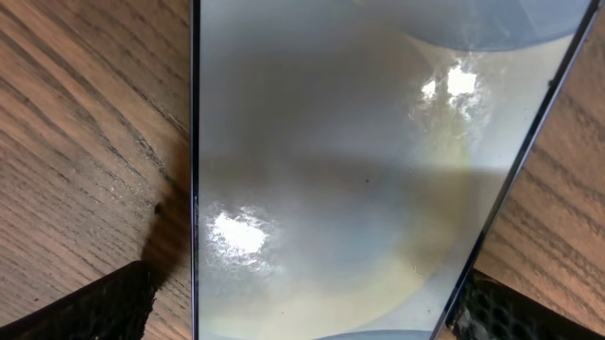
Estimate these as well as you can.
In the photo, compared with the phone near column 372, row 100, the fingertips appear lower.
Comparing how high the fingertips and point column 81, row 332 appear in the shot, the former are higher.
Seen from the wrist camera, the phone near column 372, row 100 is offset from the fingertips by 0.017 metres right.
